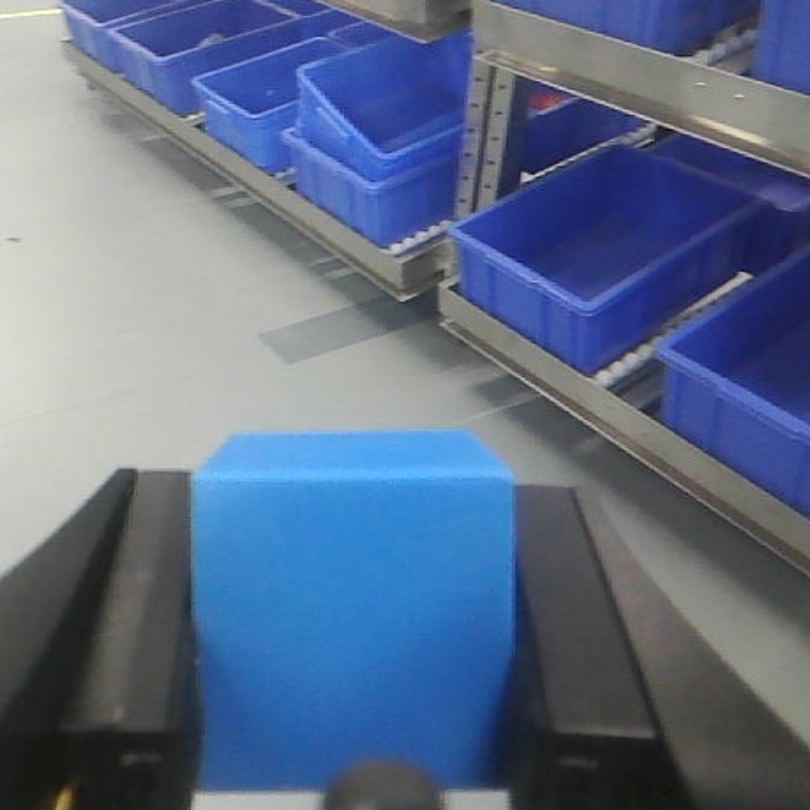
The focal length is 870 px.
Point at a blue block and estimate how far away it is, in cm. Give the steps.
Position in the image: (355, 553)
Endpoints: (351, 432), (356, 759)
Size in the image = sqrt((356 - 351)**2 + (759 - 432)**2) = 327 px
Real size ~ 3.7 cm
Depth = focal length * real size / size in the image = 870 * 3.7 / 327 = 9.8 cm
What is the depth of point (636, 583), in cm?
10.0
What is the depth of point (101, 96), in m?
3.002
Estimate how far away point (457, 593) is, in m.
0.095
